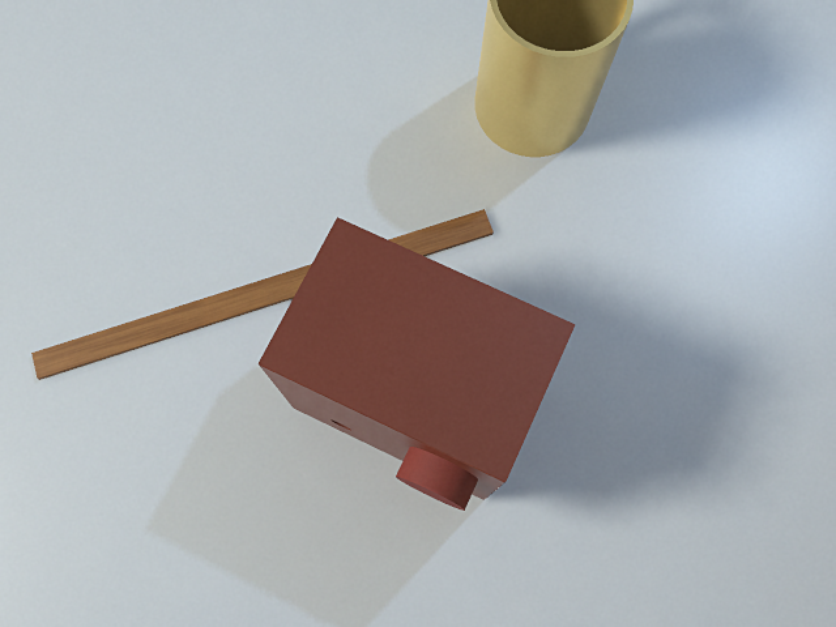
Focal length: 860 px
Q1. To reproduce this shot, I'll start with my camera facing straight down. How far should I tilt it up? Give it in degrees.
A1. 16

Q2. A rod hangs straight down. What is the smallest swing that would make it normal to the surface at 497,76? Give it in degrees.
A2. 90

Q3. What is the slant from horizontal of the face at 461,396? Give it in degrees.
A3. 0

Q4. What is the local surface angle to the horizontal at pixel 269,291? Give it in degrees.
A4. 0

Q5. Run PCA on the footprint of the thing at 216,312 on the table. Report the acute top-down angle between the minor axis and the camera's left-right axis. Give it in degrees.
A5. 70

